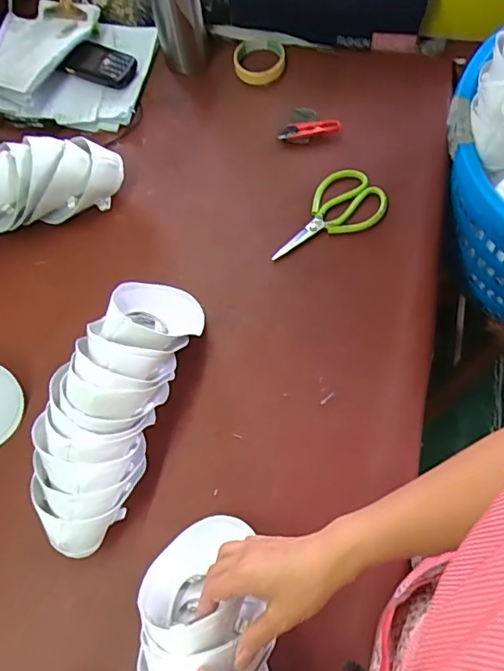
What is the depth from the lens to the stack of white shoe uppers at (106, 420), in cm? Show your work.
Opposite edges: (158, 283), (50, 545)
Real size across the line of sight ~ 34.4 cm
Size in pixels = sqrt((158 - 50)**2 + (545 - 283)**2) = 283 px
Focal length ~ 510 px
Distance from the camera = focal length * real size / size in pixels = 510 * 34.4 / 283 = 62.0 cm
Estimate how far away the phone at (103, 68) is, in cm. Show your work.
Opposite edges: (66, 55), (133, 78)
Real size across the line of sight ~ 12.1 cm
Size in pixels = sqrt((133 - 66)**2 + (78 - 55)**2) = 71 px
Distance from the camera = focal length * real size / size in pixels = 510 * 12.1 / 71 = 86.9 cm
